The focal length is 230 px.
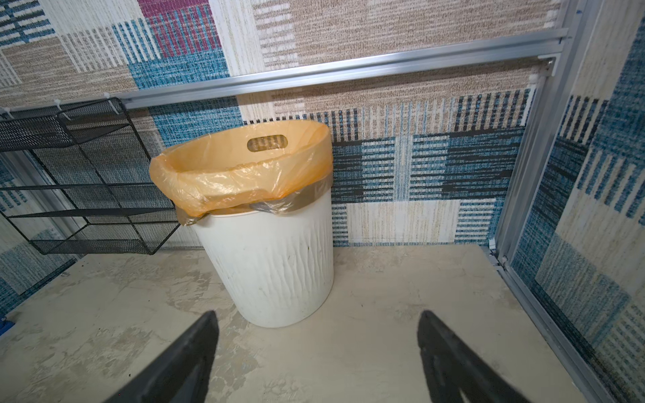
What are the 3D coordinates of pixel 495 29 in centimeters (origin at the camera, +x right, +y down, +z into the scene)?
(28.1, -25.3, 36.2)

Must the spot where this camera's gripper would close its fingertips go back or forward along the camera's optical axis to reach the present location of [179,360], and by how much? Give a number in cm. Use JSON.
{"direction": "back", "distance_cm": 2.6}

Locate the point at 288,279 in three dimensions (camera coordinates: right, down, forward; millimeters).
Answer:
(-48, 120, 359)

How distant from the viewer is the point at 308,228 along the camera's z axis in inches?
13.34

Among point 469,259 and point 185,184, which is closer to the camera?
point 185,184

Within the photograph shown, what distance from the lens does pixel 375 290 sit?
1.501ft

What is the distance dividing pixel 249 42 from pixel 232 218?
319 millimetres

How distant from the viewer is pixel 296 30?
0.396 m

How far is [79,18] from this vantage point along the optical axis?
0.427 metres

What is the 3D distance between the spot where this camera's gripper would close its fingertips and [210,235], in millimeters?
260

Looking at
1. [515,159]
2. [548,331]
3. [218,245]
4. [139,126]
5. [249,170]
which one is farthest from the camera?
[139,126]

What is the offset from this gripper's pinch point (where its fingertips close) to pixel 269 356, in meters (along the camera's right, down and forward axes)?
(-0.080, 0.195, 0.282)

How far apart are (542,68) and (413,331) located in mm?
457

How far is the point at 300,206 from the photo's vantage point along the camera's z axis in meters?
0.289

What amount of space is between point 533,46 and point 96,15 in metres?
0.751

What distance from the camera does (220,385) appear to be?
350 millimetres

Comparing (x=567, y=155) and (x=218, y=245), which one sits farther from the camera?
(x=567, y=155)

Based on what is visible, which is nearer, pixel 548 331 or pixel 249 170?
pixel 249 170

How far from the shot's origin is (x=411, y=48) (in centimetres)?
38.9

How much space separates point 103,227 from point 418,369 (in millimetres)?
857

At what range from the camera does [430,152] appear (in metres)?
0.471

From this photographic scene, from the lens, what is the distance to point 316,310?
43.7cm

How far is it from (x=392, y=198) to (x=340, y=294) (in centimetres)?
23.2

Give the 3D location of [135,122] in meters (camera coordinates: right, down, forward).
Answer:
(-0.426, -0.165, 0.526)

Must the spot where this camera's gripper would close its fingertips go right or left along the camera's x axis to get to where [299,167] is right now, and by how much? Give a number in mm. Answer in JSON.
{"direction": "left", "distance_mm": 23}

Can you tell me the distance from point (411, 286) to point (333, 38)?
1.512 feet

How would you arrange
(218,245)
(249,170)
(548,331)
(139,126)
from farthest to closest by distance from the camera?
(139,126)
(548,331)
(218,245)
(249,170)
